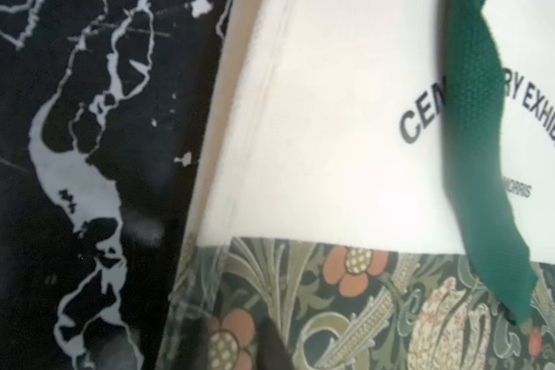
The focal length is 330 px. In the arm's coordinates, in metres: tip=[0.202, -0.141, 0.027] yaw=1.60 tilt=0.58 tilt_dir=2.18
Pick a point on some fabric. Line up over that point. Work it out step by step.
Fabric: pixel (334, 69)
Spot straight below the gripper: (229, 327)
Gap right in the picture: about 0.038 m
Gap up in the picture: about 0.072 m
Picture right, in the arm's axes = (cos(yaw), sin(yaw)) = (cos(1.60), sin(1.60)) = (-0.029, 1.000)
Picture up, in the arm's axes = (-sin(yaw), cos(yaw)) = (-1.000, -0.029)
Move = gap right * picture right + gap up * picture up = 0.038 * (-0.029, 1.000) + 0.072 * (-1.000, -0.029) = (-0.073, 0.036) m
Goal = tip + move = (0.202, -0.141) + (-0.073, 0.036) = (0.129, -0.105) m
Distance to move = sqrt((-0.073)^2 + 0.036^2) = 0.081 m
Already lined up (within 0.02 m)? 0.081 >= 0.02, so no
